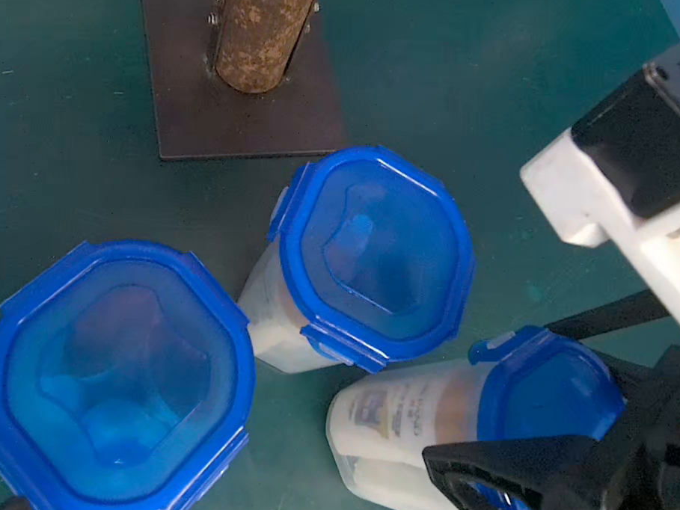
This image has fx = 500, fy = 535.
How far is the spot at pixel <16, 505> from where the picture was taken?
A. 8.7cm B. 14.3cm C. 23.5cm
A

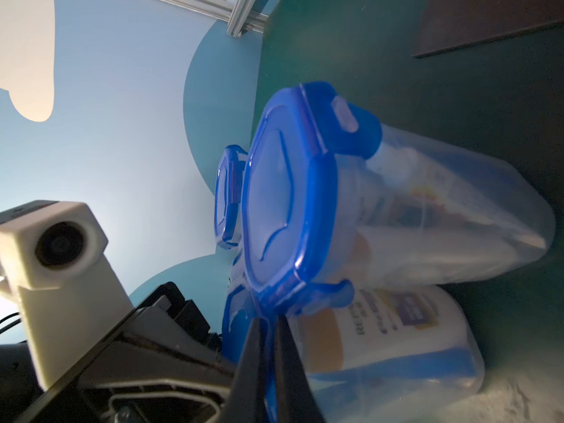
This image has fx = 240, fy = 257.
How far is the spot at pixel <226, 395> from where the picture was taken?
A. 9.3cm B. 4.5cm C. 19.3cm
A

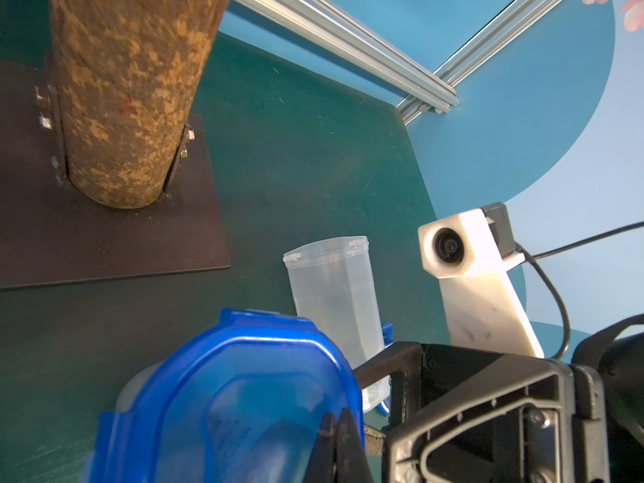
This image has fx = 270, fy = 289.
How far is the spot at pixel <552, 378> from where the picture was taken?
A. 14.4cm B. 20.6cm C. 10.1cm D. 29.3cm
C

